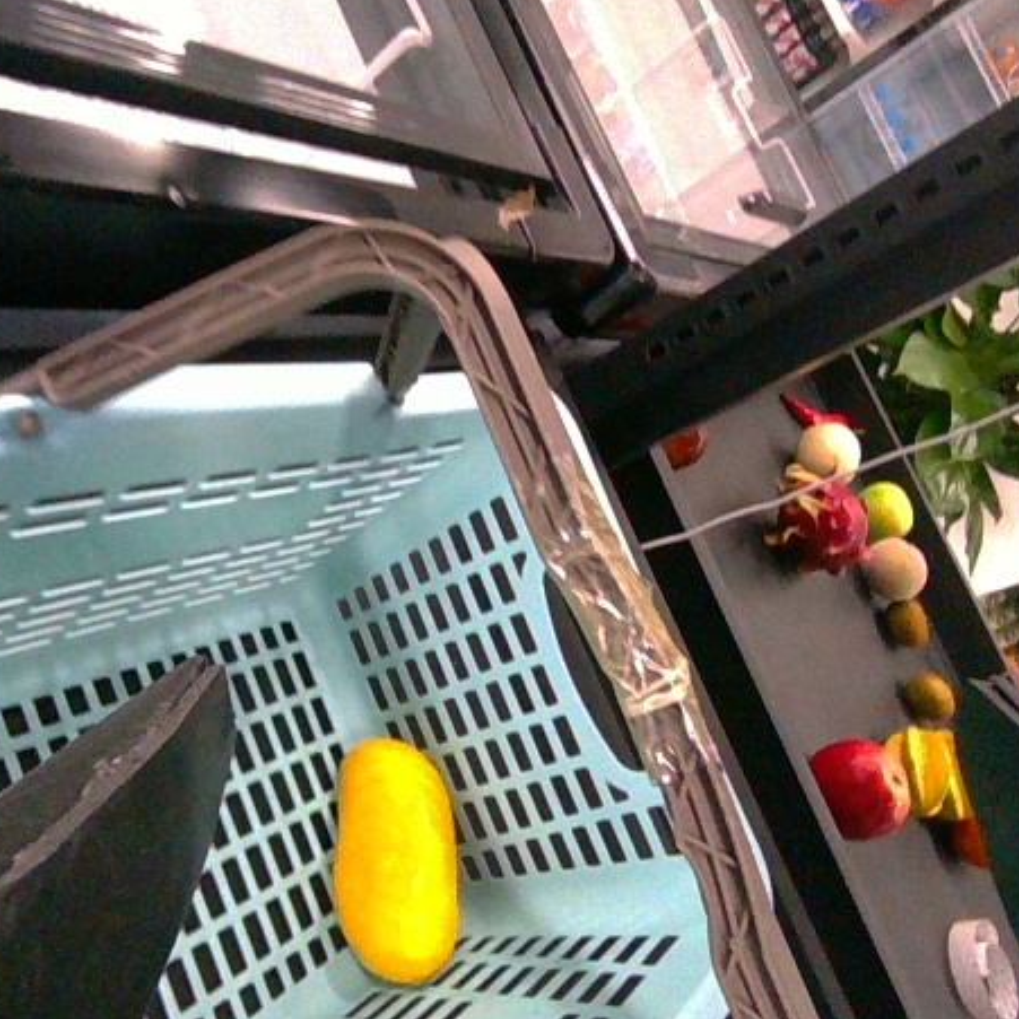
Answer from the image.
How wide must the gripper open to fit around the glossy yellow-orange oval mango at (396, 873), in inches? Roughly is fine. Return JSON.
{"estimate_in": 2}

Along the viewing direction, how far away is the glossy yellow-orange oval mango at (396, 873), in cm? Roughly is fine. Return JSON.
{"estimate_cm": 43}

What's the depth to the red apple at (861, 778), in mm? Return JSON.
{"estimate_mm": 850}

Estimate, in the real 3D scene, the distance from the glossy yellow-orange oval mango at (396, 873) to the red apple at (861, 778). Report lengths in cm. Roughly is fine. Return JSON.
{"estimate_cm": 58}

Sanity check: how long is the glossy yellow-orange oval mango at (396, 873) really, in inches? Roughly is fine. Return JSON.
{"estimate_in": 5}

